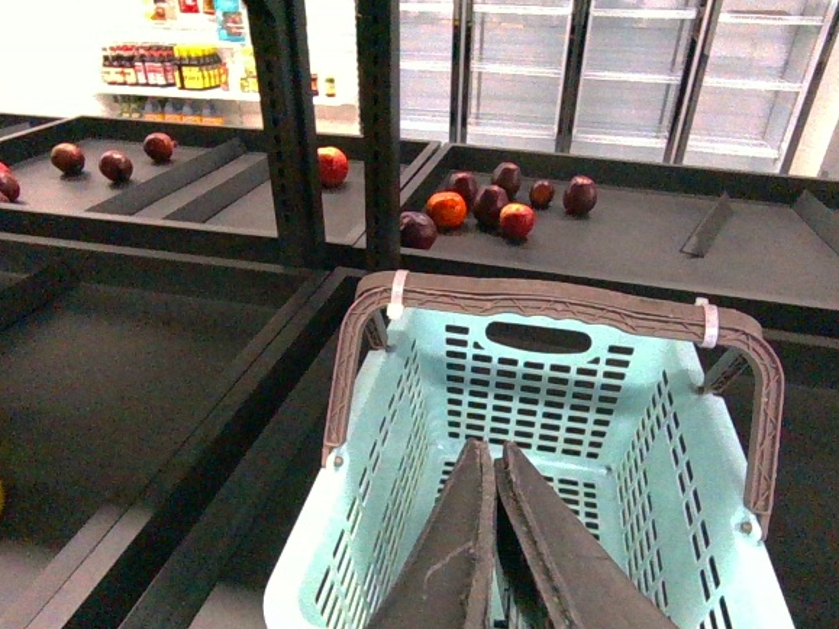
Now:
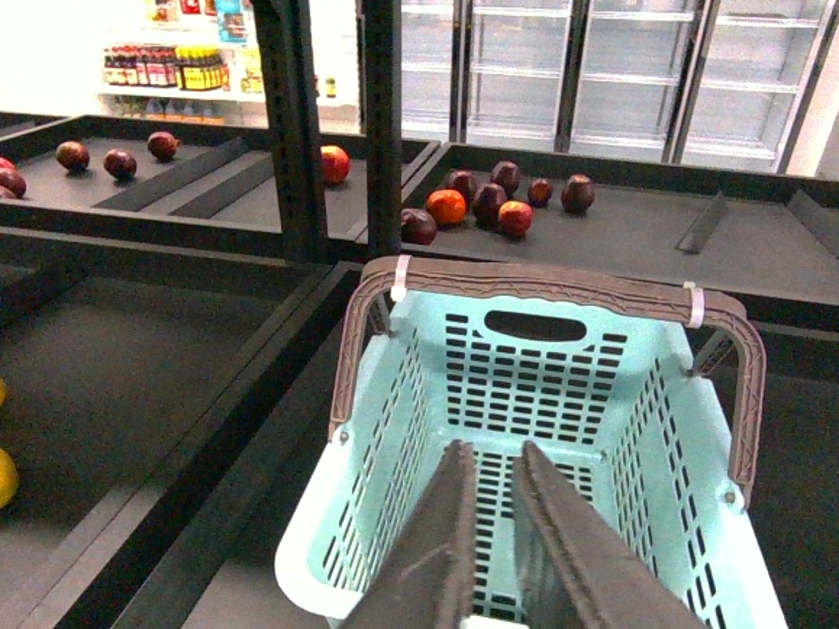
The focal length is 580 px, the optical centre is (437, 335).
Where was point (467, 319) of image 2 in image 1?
[467, 330]
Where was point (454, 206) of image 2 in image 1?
[454, 209]
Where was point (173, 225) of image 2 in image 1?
[167, 229]
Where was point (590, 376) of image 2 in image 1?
[595, 388]
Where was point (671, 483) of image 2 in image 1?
[681, 505]
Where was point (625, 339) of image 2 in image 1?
[631, 352]
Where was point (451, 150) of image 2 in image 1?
[451, 150]
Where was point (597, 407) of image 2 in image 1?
[602, 421]
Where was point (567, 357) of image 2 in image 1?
[571, 369]
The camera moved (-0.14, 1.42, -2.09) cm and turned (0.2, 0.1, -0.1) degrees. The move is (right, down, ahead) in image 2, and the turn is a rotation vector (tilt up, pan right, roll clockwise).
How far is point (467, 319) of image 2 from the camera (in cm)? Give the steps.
Same point in image 1: (467, 330)
Lens distortion: small
Corrected for the turn = (467, 330) rotated by (-0.2, -0.1, 0.1) degrees = (466, 332)
Shift in y = 332 − 319 = 13 px
Pixels from centre = 332 − 335 = -3 px
Depth = (focal length × move down − pixels from centre × move ahead) / shift = (580 × 1.42 − (-3) × (-2.09)) / 13 = (823.6 − 6.27) / 13 = 817.33 / 13 = 62.9 cm
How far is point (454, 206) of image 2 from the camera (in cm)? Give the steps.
Same point in image 1: (454, 209)
Lens distortion: small
Corrected for the turn = (454, 209) rotated by (-0.2, -0.1, 0.1) degrees = (453, 211)
Shift in y = 211 − 206 = 5 px, too small to triangulate
Depth ≈ 126.0 cm
